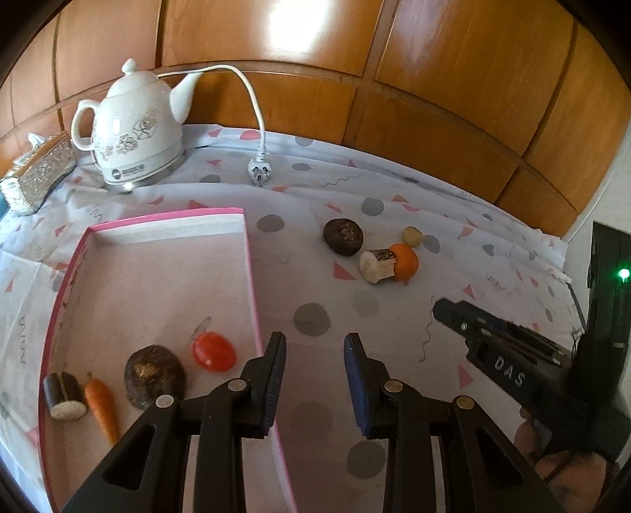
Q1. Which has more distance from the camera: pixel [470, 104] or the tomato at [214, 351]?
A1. pixel [470, 104]

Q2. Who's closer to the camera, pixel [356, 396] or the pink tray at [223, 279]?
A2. pixel [356, 396]

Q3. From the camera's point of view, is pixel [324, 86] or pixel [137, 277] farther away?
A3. pixel [324, 86]

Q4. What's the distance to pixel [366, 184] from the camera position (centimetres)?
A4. 35

